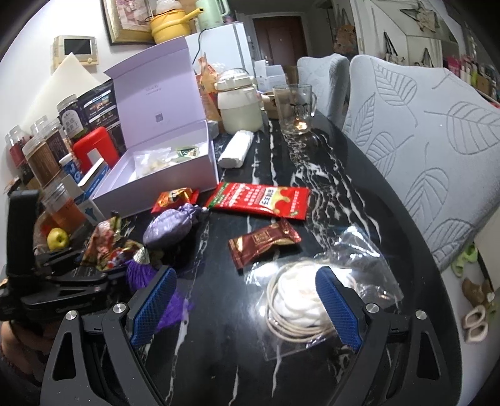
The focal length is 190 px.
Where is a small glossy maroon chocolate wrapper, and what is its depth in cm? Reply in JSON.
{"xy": [245, 247], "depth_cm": 19.6}
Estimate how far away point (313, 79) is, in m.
0.62
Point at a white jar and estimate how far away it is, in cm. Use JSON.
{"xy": [238, 100], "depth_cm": 36.8}
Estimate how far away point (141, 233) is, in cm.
25.4
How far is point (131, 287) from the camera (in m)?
0.16
